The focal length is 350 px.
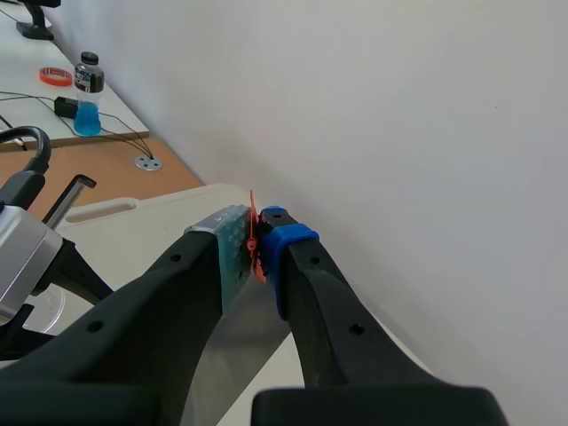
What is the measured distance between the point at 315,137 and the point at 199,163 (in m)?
0.42

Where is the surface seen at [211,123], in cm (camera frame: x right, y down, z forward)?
(-20.7, -23.2, 92.3)

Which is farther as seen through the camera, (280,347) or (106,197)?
(106,197)

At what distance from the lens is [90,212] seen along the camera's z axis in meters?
0.53

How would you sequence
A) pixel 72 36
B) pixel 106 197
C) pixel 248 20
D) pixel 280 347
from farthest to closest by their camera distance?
pixel 72 36 → pixel 106 197 → pixel 248 20 → pixel 280 347

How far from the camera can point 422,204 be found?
2.005 feet

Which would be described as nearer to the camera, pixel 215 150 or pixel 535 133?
pixel 535 133

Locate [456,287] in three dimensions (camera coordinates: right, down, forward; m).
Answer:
(0.295, 0.134, 0.609)

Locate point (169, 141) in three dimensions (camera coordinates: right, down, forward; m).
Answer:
(-0.375, -0.216, 1.078)

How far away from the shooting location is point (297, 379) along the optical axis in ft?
1.44

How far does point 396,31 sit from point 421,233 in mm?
347

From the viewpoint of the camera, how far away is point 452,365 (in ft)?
2.15

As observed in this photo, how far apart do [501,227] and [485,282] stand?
10.1 cm

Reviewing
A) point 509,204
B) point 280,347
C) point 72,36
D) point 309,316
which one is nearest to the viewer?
point 309,316

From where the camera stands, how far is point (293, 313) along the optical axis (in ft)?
0.32

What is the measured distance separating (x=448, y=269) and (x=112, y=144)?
928 millimetres

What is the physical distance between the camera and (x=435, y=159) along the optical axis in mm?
578

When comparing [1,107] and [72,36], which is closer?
[1,107]

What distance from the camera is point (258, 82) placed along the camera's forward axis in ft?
2.56

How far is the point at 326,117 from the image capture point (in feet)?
2.27

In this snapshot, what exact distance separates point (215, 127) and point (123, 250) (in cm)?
51.7

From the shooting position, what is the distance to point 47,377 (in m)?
0.05

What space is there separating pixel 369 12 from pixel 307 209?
1.321ft
